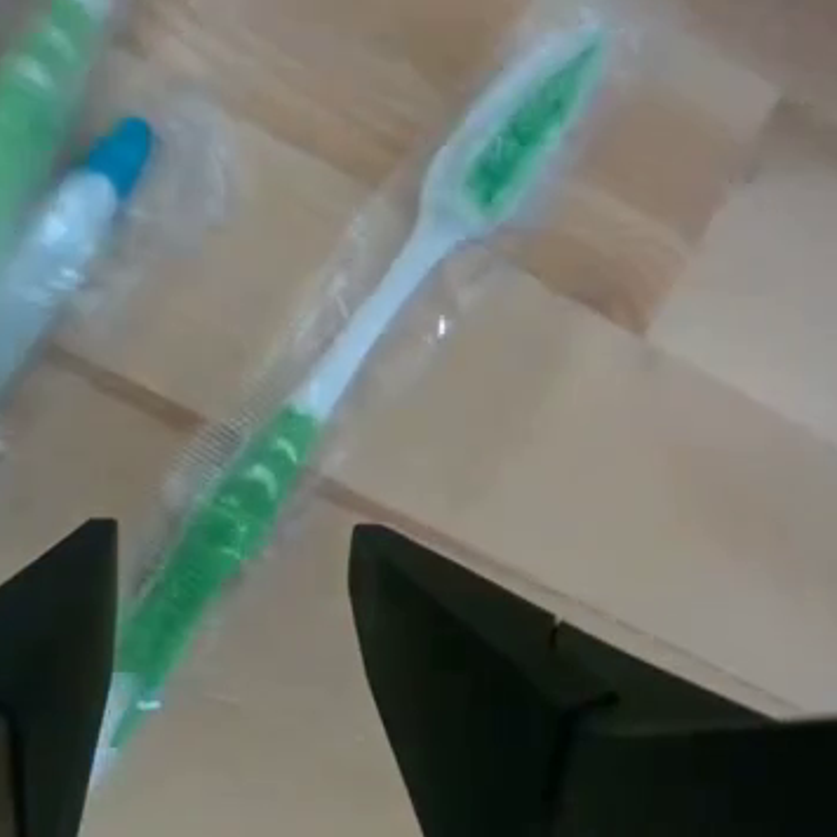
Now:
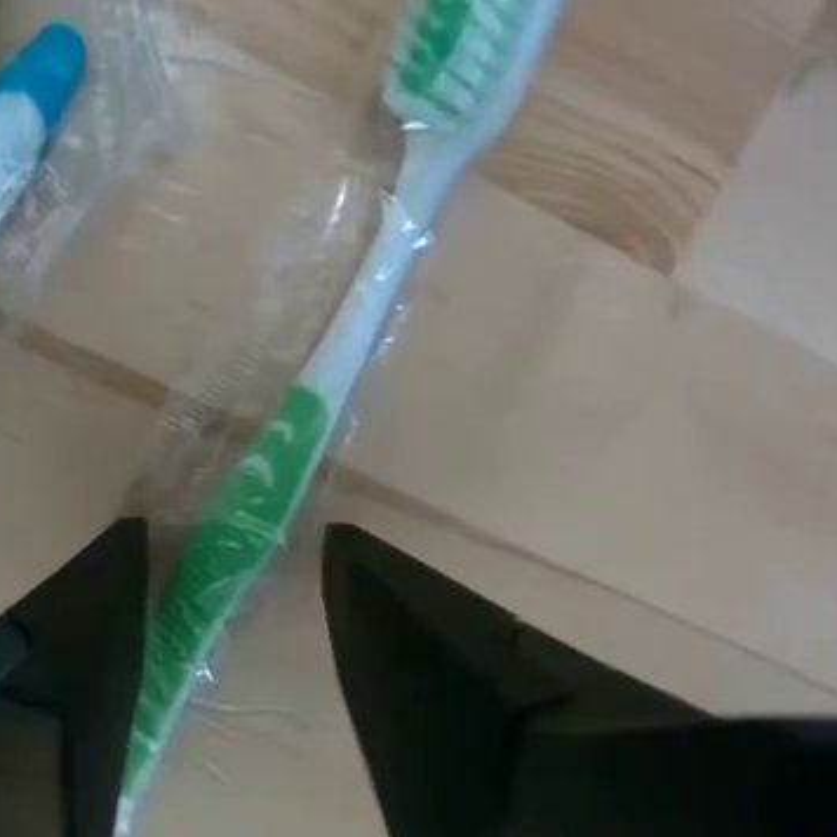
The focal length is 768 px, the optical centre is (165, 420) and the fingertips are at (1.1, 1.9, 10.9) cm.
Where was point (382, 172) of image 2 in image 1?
[392, 240]
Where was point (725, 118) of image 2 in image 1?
[688, 206]
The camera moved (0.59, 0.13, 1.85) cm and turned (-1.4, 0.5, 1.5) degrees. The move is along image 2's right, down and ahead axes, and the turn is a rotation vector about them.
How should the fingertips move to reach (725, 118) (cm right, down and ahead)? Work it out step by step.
Match in image 1: (688, 206)
Lens distortion: small
Corrected for the turn = (688, 206) rotated by (1.4, -0.5, -1.5) degrees = (676, 173)
Shift in y = 173 - 118 = 55 px
Pixels from centre = 173 - 420 = -247 px
Depth = (focal length · move down - pixels from centre · move ahead) / shift = (768 · 0.13 - (-247) · 1.85) / 55 = (99.84 - (-456.95)) / 55 = 556.79 / 55 = 10.1 cm
Right of the camera = (x - centre x) · depth / focal length = (725 - 165) · 10.1 / 768 = 7.4 cm
Down from the camera = (y - centre y) · depth / focal length = (118 - 420) · 10.1 / 768 = -4.0 cm
Offset = (right, down, depth) - fingertips = (7.4, -4.0, 10.1) - (1.1, 1.9, 10.9) = (6.3, -5.9, -0.8) cm
Between the fingers? no
